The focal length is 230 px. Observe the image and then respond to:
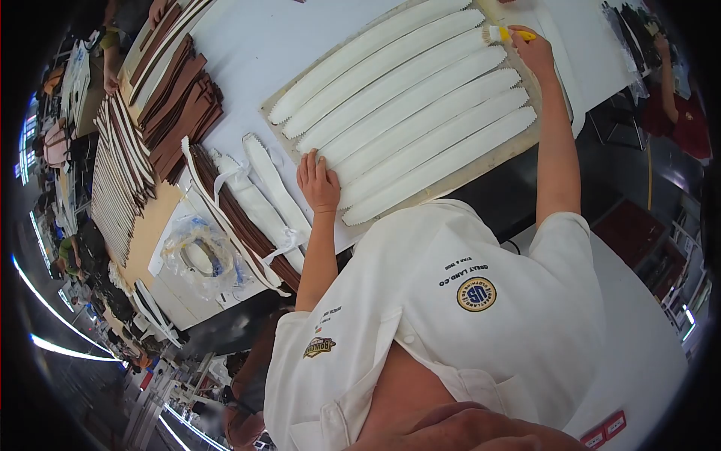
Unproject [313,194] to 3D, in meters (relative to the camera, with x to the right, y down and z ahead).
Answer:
(-0.124, -0.057, 0.534)

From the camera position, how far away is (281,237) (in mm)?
612

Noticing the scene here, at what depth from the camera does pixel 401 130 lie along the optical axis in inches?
19.33

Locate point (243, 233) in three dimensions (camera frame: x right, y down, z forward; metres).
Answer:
(-0.340, 0.043, 0.578)

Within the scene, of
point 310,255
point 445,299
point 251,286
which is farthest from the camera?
point 251,286

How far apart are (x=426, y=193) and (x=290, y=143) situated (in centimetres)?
35.1

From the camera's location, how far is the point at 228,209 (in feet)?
1.81

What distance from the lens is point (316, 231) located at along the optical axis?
53.1cm

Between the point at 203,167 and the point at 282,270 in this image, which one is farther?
the point at 282,270

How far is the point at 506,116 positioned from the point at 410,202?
0.33 metres

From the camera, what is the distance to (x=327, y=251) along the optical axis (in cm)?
50.7

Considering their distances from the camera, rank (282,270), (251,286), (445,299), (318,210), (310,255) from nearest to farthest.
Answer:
1. (445,299)
2. (310,255)
3. (318,210)
4. (282,270)
5. (251,286)

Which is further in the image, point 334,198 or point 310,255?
point 334,198

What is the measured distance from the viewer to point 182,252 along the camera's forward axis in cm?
63.5

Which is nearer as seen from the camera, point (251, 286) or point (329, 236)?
point (329, 236)

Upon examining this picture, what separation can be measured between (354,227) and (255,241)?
28.2cm

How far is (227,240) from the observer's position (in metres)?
0.62

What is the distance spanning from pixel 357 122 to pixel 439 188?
249 mm

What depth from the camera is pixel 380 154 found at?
1.698 feet

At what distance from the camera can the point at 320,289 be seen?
44.1cm

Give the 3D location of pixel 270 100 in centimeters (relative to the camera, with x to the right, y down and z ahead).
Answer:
(-23.0, -28.0, 46.9)

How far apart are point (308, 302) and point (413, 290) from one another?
0.25m

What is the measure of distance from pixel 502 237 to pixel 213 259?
1.16m
